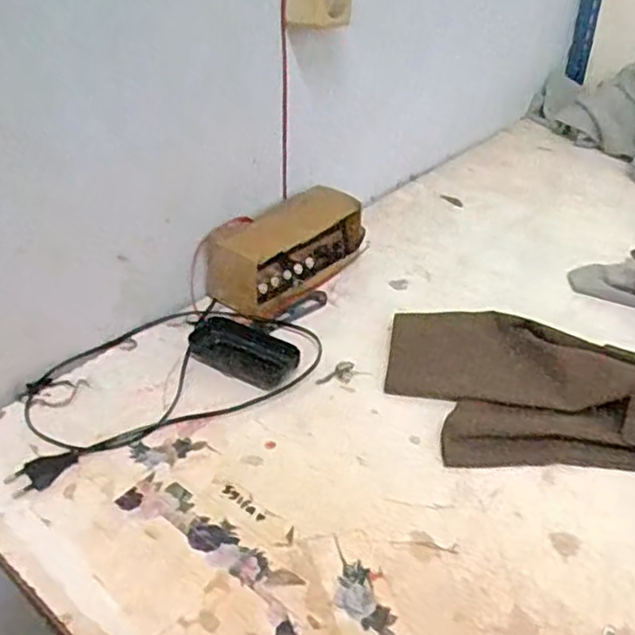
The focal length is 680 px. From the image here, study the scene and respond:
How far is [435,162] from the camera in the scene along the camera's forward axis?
1025 mm

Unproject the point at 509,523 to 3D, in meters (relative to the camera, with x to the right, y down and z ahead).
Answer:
(0.147, 0.157, 0.519)

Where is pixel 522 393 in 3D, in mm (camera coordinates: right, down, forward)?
(185, 69, 612)

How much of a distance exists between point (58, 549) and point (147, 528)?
64mm

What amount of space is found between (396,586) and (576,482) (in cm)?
17.9

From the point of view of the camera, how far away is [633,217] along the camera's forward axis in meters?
0.939

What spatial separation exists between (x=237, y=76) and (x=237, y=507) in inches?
16.12

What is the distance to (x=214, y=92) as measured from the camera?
0.660m

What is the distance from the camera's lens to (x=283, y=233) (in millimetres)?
718

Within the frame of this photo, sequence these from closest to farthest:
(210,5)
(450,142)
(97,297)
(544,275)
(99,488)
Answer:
(99,488)
(210,5)
(97,297)
(544,275)
(450,142)

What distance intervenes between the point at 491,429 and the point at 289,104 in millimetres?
395

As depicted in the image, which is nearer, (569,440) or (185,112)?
(569,440)

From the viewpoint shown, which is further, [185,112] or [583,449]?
[185,112]

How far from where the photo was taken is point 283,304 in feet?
2.382

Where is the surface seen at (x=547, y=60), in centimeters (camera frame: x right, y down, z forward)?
(38.9, -43.5, 115.1)

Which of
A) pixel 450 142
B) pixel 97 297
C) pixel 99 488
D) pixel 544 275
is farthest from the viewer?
pixel 450 142

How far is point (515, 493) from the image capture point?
0.542m

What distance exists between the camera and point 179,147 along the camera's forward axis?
662mm

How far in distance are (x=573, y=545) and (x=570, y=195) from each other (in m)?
0.620

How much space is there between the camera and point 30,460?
55.0 cm

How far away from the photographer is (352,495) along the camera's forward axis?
54.2cm

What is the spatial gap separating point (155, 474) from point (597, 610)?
340mm
